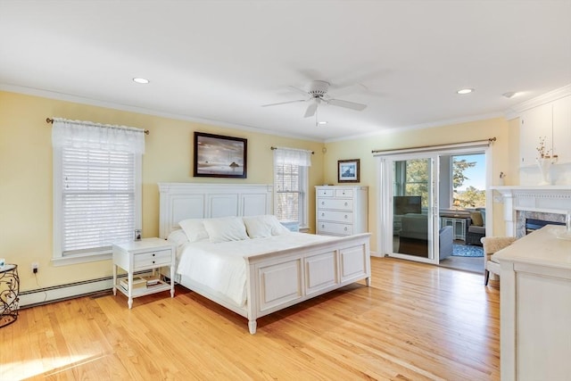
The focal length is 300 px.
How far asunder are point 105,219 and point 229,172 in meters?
1.96

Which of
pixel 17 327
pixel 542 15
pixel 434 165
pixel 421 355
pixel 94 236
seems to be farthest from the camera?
pixel 434 165

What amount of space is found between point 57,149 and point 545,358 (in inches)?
181

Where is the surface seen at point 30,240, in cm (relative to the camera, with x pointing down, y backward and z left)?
(56, -339, 287)

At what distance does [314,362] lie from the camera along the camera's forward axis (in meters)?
2.33

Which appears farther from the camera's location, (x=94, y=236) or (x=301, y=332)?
(x=94, y=236)

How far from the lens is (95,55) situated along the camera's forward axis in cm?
252

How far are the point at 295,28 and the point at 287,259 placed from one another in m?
2.13

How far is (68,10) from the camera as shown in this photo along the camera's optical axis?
188 centimetres

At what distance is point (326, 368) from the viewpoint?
2.24 meters

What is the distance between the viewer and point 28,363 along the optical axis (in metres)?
2.31

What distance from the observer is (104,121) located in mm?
3881

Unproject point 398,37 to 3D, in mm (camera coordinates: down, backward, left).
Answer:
(-1115, -2184, -820)

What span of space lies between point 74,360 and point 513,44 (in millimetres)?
4185

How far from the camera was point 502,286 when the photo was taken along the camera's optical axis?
1.44m

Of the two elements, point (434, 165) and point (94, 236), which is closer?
point (94, 236)

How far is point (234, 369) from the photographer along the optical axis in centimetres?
224

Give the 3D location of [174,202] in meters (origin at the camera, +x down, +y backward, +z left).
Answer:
(0.17, -4.36, 1.61)

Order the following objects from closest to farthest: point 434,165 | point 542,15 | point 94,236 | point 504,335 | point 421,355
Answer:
1. point 504,335
2. point 542,15
3. point 421,355
4. point 94,236
5. point 434,165

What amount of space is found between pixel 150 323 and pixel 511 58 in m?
4.11

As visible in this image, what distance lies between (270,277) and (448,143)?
3.78 metres

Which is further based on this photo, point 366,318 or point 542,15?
point 366,318

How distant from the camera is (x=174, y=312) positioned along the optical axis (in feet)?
10.7
